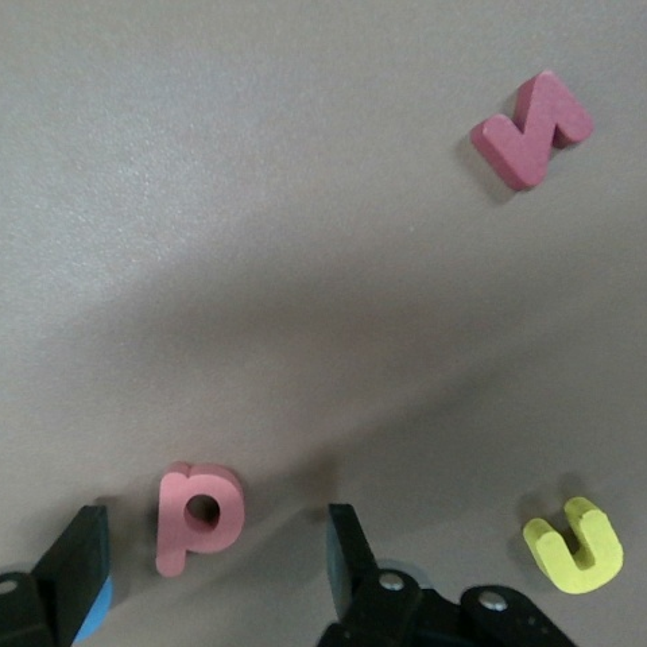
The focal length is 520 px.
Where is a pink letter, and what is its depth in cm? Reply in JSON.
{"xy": [183, 533], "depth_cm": 15.2}
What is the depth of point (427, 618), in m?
0.11
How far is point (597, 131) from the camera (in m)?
0.15
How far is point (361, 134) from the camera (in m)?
0.14
